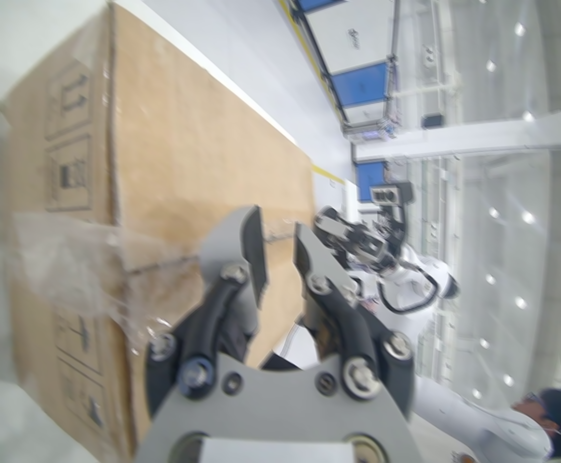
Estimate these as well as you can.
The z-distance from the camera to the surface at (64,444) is 0.196 metres.
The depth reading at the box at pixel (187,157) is 0.124 metres.
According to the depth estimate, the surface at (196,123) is 0.131 metres from the camera.
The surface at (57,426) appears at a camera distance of 0.133 metres.
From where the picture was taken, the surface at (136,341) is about 0.098 metres away.
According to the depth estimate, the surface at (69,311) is 0.106 metres from the camera.
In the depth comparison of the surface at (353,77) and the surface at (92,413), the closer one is the surface at (92,413).
